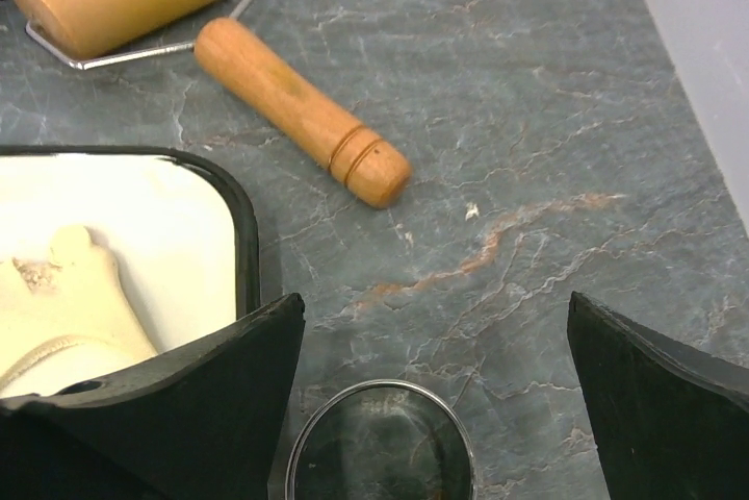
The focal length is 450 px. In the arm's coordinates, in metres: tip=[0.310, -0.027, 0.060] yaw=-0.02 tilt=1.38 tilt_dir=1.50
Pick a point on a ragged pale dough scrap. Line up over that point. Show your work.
Ragged pale dough scrap: at (72, 332)
Where the gripper would land: (404, 347)
Error right in the image ≈ -0.122 m
Error up in the image ≈ -0.006 m (as if seen from straight overhead; perspective puts the point's pixel above the landing spot)
Image right, in the arm's axes = (cos(yaw), sin(yaw)) = (cos(-0.02), sin(-0.02)) = (1.000, -0.020)
Image up, in the arm's axes = (-sin(yaw), cos(yaw)) = (0.020, 1.000)
Move = error right × image right + error up × image up = -0.122 × (1.000, -0.020) + (-0.006) × (0.020, 1.000) = (-0.122, -0.004) m
Target = tip + move = (0.310, -0.027) + (-0.122, -0.004) = (0.188, -0.031) m
Length of the move = √((-0.122)² + (-0.004)²) = 0.122 m
Lined up to begin with (within 0.02 m)? 0.122 ≥ 0.02, so no
